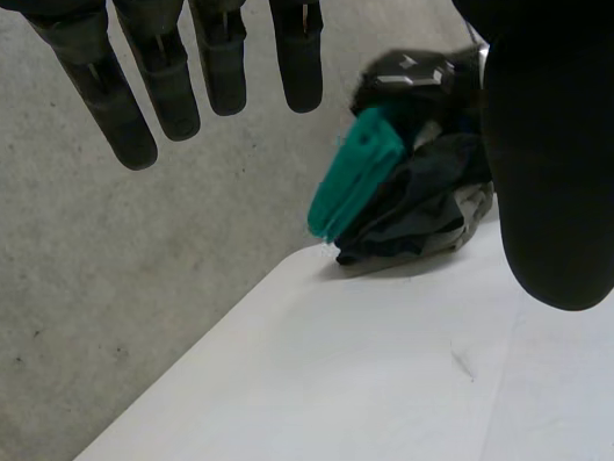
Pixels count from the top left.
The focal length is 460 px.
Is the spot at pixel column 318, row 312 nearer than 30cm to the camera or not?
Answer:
no
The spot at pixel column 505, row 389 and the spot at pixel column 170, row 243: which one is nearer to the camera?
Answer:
the spot at pixel column 505, row 389
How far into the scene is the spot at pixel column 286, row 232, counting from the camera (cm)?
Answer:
103.0cm
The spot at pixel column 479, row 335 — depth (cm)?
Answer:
42.3cm
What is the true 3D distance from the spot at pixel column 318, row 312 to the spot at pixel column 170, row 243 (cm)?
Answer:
31.4cm
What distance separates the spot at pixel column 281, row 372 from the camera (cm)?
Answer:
53.4cm
